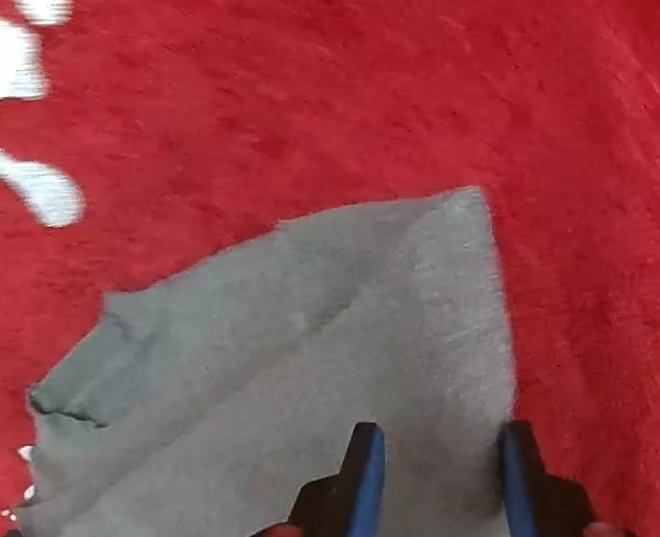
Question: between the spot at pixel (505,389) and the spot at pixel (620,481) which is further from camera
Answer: The spot at pixel (505,389)

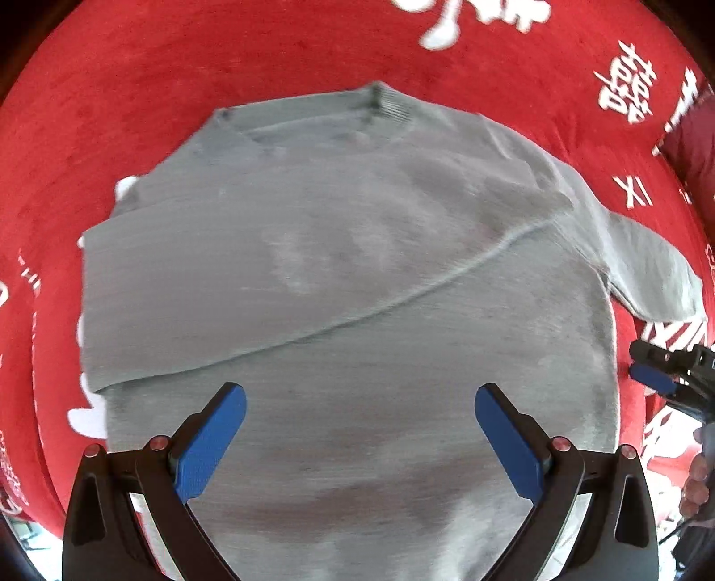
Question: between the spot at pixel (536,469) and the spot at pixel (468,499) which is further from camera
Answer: The spot at pixel (468,499)

